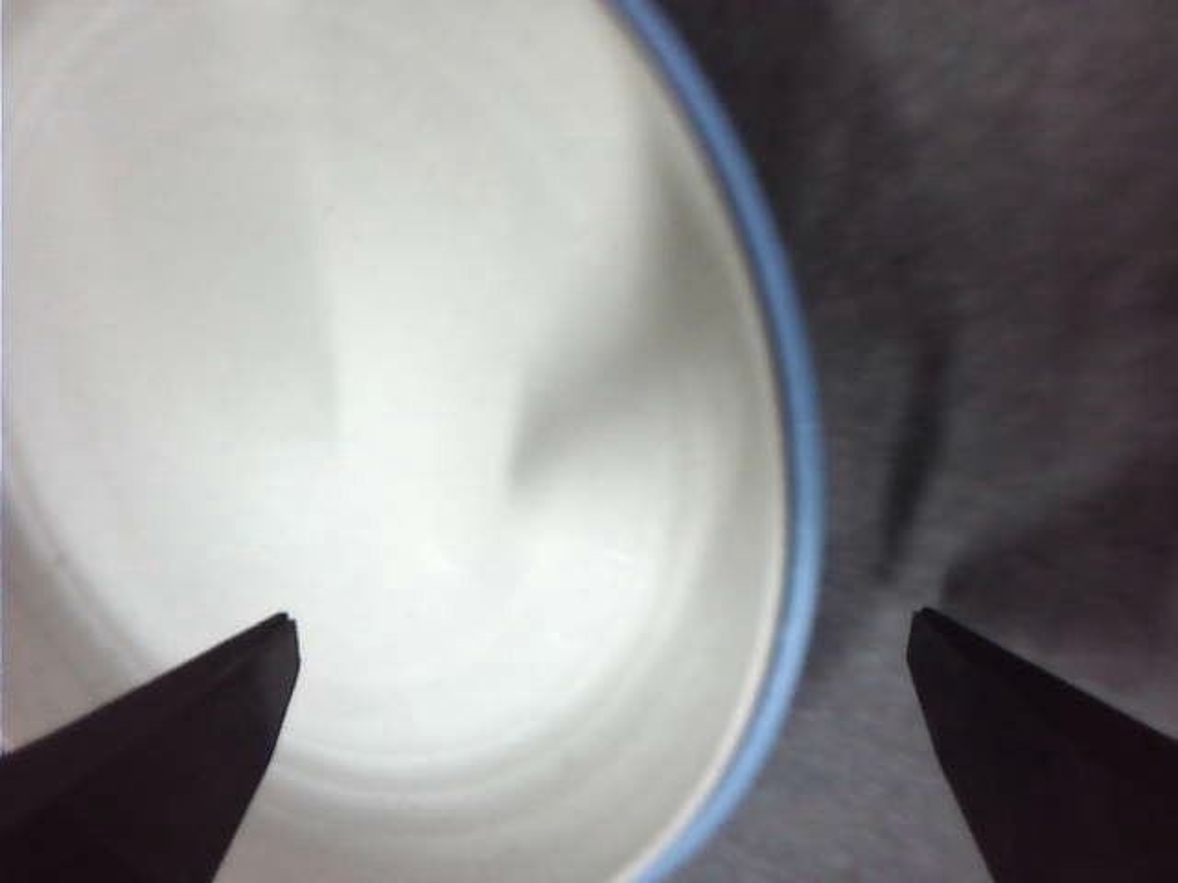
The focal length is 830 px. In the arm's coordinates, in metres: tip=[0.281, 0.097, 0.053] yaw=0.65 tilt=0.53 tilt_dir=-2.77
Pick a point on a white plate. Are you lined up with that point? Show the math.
White plate: pixel (387, 348)
Going straight down, the gripper lands at: (675, 584)
Offset right in the image ≈ -0.066 m
Offset up in the image ≈ 0.036 m
Image right, in the arm's axes = (cos(yaw), sin(yaw)) = (cos(0.65), sin(0.65)) = (0.796, 0.605)
Image up, in the arm's axes = (-sin(yaw), cos(yaw)) = (-0.605, 0.796)
Move = offset right · image right + offset up · image up = -0.066 · (0.796, 0.605) + 0.036 · (-0.605, 0.796) = (-0.074, -0.011) m
Target = tip + move = (0.281, 0.097) + (-0.074, -0.011) = (0.207, 0.086) m
Length of the move = √((-0.074)² + (-0.011)²) = 0.075 m
Lined up (within 0.02 m)? 0.075 ≥ 0.02, so no
